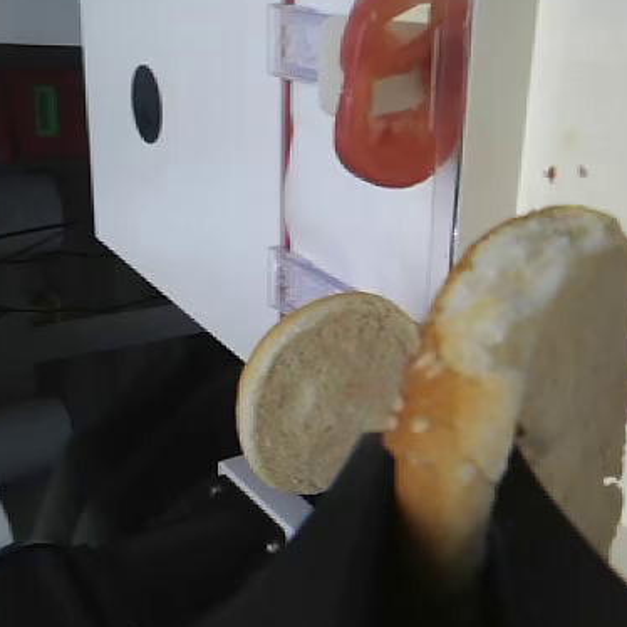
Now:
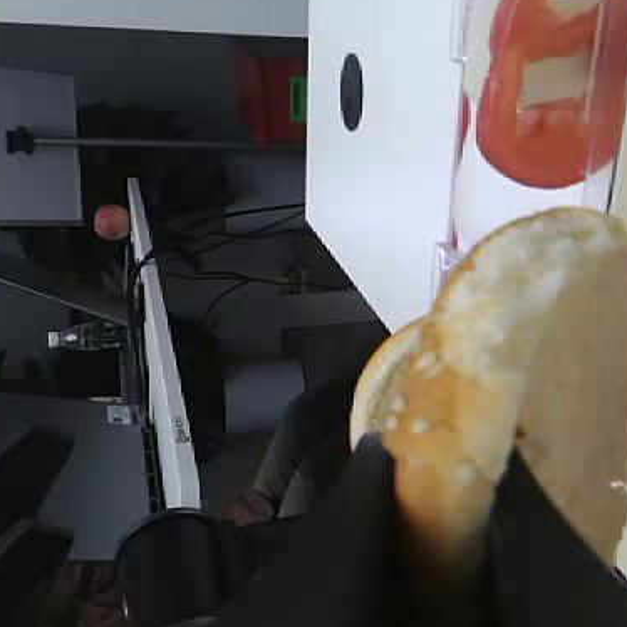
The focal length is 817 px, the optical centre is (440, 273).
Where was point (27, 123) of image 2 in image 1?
out of view
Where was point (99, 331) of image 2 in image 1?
out of view
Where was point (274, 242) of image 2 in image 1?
[23, 268]
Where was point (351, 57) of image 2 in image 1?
[142, 69]
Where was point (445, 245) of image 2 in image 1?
[278, 248]
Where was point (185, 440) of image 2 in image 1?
out of view
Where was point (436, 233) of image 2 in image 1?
[269, 237]
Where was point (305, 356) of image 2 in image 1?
[66, 392]
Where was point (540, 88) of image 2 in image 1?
[385, 101]
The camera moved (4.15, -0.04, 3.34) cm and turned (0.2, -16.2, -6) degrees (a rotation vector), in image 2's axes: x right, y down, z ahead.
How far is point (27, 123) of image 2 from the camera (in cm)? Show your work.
In image 1: out of view, so can't triangulate
Depth ≈ 190.3 cm
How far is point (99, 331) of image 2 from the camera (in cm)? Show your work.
In image 1: out of view, so can't triangulate
Depth ≈ 162.9 cm
